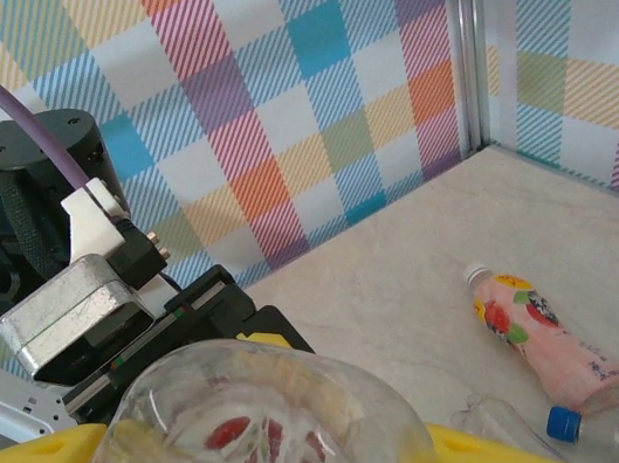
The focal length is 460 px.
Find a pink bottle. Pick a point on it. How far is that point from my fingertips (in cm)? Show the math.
Where the fingertips would meet: at (254, 449), depth ≈ 9.3 cm
Pink bottle: at (584, 380), depth ≈ 43.1 cm
Forward = object depth − fingertip depth = 43.1 − 9.3 = 33.8 cm
Right of the fingertips ≈ 31.8 cm
Down from the fingertips ≈ 6.4 cm
Distance = √(forward² + right² + down²) = √(33.8² + 31.8² + 6.4²) = 46.8 cm
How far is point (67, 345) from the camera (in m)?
0.144
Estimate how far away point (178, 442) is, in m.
0.075
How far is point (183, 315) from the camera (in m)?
0.205
